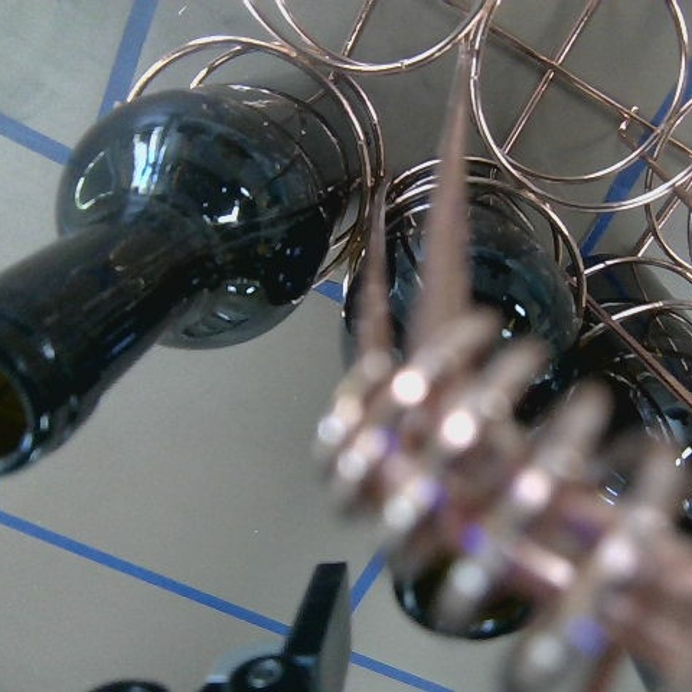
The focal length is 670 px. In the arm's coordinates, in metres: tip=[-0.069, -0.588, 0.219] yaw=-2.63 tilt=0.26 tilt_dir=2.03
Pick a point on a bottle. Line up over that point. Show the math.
Bottle: at (199, 195)
Spot straight below the gripper: (463, 317)
Offset right in the picture ≈ -0.069 m
Offset up in the picture ≈ 0.089 m
Picture right, in the arm's axes = (cos(yaw), sin(yaw)) = (cos(-2.63), sin(-2.63)) = (-0.872, -0.490)
Picture up, in the arm's axes = (-sin(yaw), cos(yaw)) = (0.490, -0.872)
Move = offset right × picture right + offset up × picture up = -0.069 × (-0.872, -0.490) + 0.089 × (0.490, -0.872) = (0.104, -0.044) m
Target = tip + move = (-0.069, -0.588) + (0.104, -0.044) = (0.035, -0.632) m
Length of the move = √(0.104² + (-0.044)²) = 0.113 m
Lined up before the move (within 0.02 m)? 0.113 ≥ 0.02, so no
